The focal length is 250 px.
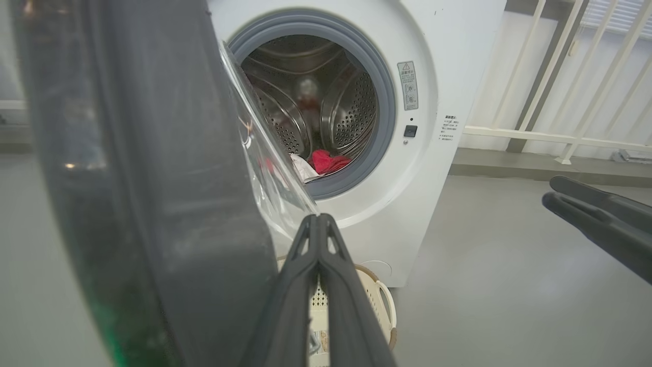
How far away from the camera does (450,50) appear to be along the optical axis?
37.7 centimetres

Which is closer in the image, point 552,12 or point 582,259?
point 582,259

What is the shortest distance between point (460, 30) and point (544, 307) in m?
0.771

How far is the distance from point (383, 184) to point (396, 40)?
264 millimetres

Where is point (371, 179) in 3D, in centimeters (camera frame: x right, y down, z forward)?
(9.5, 0.5, 51.1)

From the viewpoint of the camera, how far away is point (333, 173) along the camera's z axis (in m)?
0.549

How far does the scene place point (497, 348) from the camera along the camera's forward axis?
560 mm

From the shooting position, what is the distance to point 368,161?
0.488 meters

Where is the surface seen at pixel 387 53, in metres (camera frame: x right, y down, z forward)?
(0.100, -0.196, 0.391)

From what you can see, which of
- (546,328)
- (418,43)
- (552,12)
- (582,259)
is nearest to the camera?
(418,43)

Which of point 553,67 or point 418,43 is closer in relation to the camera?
point 418,43

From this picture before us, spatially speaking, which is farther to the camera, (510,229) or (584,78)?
(584,78)

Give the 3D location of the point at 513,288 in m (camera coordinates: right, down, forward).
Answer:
(0.555, 0.330, 0.708)

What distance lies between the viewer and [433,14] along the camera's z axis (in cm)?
35.2

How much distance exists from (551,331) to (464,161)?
0.922 metres

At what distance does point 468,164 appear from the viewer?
1.334 metres

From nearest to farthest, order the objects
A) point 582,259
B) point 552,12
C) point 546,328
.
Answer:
point 546,328 < point 582,259 < point 552,12

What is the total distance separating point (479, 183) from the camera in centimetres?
123.6

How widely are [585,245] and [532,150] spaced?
82.9 centimetres

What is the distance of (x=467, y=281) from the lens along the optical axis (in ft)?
2.363

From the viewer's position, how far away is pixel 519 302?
0.670 m

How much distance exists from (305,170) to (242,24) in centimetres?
29.8

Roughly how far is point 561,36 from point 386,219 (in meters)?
1.421
